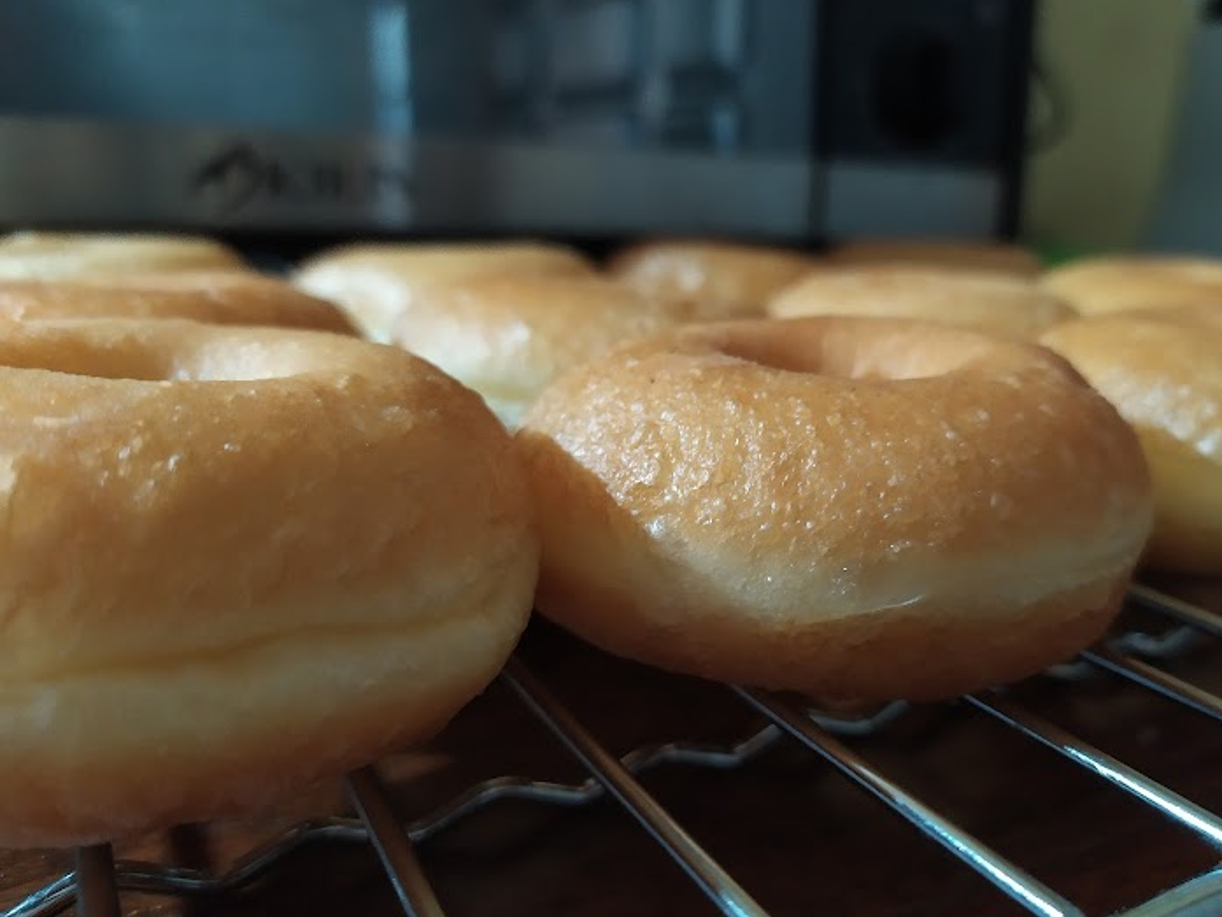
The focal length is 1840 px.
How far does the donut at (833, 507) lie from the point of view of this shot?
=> The depth is 24.3 cm.
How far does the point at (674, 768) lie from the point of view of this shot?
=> The depth is 25.7 cm.
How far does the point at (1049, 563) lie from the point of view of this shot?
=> The depth is 25.0 cm.
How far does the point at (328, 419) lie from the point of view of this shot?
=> The depth is 23.1 cm.
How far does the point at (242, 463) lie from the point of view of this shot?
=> The depth is 22.0 cm.
